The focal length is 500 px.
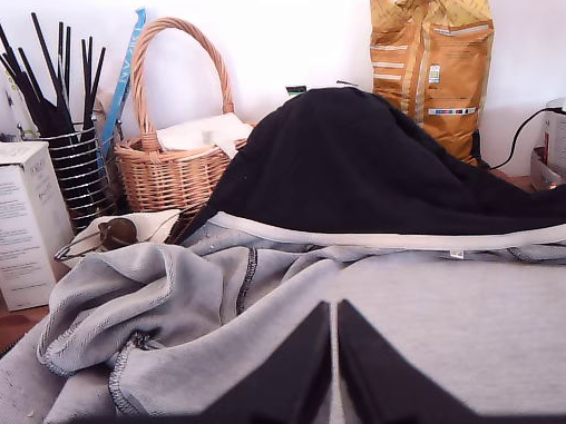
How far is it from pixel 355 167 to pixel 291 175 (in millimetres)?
70

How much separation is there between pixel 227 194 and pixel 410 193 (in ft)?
0.647

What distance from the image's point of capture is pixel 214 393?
1.213 feet

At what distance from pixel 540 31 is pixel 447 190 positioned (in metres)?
0.316

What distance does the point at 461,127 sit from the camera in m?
0.637

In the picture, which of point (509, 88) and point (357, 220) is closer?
point (357, 220)

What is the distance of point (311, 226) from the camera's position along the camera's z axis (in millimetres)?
527

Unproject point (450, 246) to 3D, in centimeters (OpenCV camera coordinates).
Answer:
(17.0, 3.5, 50.4)

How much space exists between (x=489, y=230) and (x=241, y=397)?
1.555 feet

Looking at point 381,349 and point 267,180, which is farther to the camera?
point 267,180

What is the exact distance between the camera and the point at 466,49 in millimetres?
599

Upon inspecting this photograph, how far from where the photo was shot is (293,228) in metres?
0.528

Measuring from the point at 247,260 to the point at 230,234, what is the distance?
0.040m

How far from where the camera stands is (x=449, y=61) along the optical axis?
60.5 centimetres

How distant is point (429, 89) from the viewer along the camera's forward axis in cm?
61.8

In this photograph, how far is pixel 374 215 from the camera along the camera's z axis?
0.522 metres

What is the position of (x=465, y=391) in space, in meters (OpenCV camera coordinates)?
(0.132, 0.130, 0.362)

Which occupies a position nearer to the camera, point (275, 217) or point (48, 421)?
point (48, 421)

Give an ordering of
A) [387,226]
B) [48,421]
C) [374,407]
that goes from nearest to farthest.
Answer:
1. [374,407]
2. [48,421]
3. [387,226]

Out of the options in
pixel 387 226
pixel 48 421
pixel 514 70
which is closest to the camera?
pixel 48 421

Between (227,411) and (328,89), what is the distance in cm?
50.3

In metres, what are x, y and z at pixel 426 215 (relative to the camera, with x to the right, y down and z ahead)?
(0.150, 0.004, 0.522)

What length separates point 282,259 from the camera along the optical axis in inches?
19.97
